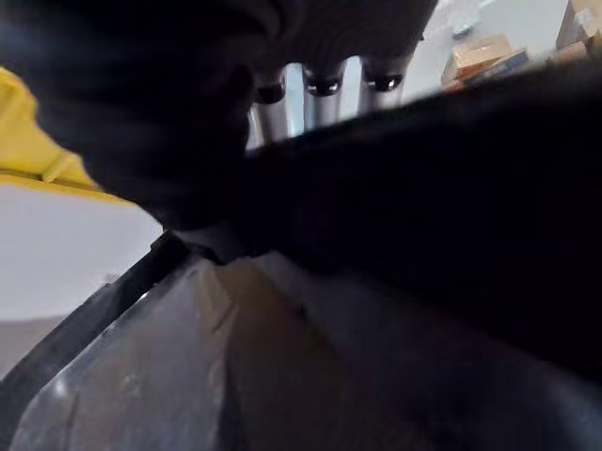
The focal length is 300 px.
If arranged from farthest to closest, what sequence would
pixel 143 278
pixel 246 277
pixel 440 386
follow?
1. pixel 143 278
2. pixel 246 277
3. pixel 440 386

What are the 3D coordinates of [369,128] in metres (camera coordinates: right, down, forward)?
(0.022, -0.030, 0.079)

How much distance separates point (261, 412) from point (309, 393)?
15 millimetres

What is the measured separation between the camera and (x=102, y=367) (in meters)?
0.14

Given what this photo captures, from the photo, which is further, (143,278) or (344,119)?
(143,278)

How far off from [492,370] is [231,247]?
0.07 m

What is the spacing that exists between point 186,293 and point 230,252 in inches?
2.03

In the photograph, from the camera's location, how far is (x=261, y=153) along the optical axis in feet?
0.27

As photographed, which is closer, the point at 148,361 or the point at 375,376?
the point at 375,376

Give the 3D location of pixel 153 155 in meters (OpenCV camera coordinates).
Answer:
(-0.027, -0.017, 0.060)

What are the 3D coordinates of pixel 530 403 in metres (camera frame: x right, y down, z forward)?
(0.050, 0.034, 0.061)

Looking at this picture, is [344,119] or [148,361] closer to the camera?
[344,119]

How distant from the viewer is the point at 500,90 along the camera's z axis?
0.07 m

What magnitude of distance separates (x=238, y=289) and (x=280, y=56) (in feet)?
0.25

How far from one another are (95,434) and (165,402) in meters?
0.04

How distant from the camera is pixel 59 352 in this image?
0.487 feet

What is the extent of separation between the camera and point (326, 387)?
76 millimetres

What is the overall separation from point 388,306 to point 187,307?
0.08 metres

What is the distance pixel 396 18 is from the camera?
0.211ft

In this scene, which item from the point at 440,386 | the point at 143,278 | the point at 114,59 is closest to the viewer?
the point at 114,59

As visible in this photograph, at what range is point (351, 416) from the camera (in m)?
0.07

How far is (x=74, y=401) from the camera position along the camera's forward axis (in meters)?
0.13

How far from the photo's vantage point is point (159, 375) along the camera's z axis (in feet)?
0.38
